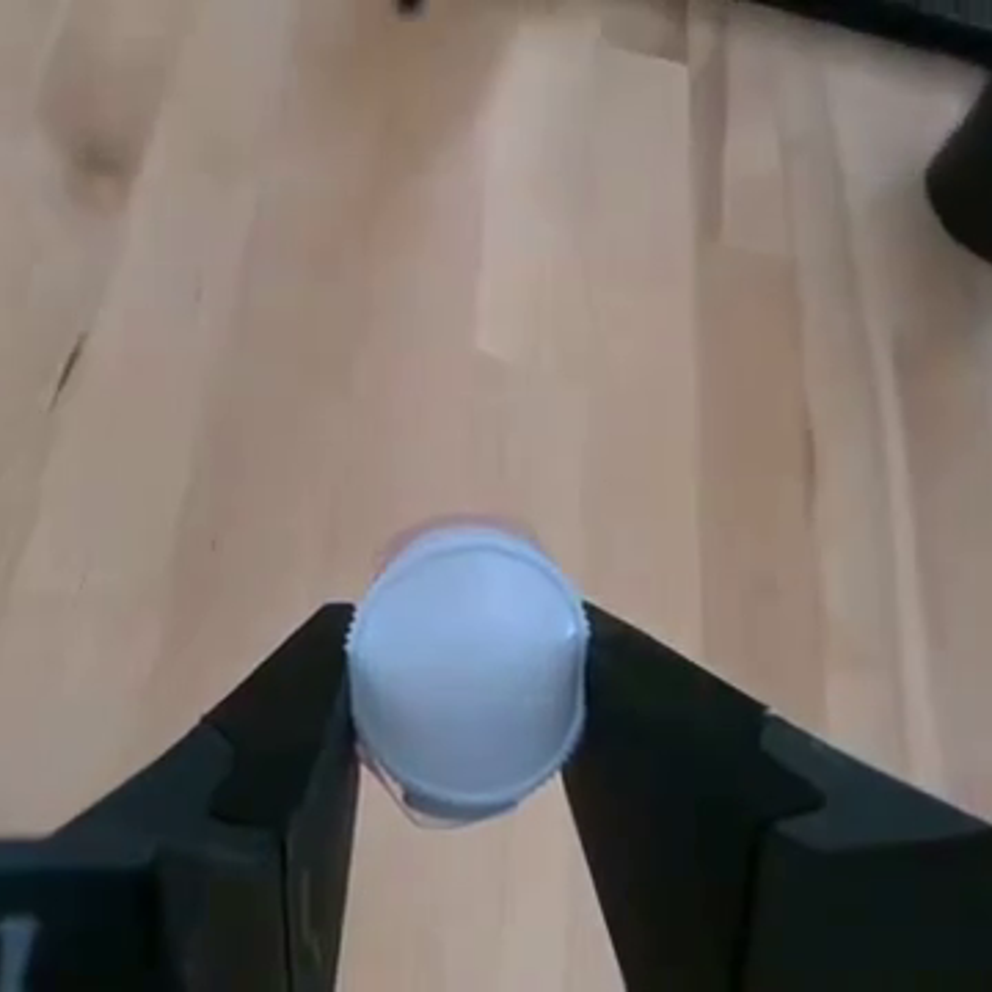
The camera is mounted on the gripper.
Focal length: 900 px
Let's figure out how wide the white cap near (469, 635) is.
2.4 cm.

